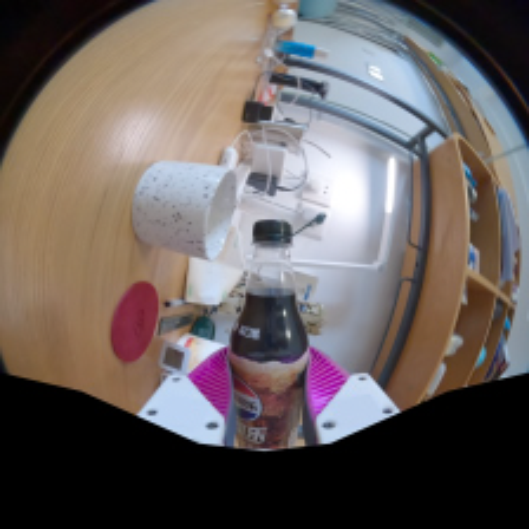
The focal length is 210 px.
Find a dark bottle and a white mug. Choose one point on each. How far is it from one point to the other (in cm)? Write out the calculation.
Dark bottle: pixel (268, 343), depth ≈ 9.9 cm
White mug: pixel (178, 206), depth ≈ 13.1 cm
Difference across the image ≈ 10.1 cm
Depth difference = 13.1 - 9.9 = 3.2 cm
Straight-line distance = √(difference across the image² + depth difference²) = √(10.1² + 3.2²) = 10.6 cm
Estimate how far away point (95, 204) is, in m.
0.093
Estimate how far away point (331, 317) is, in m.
0.552
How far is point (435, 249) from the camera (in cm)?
38.7
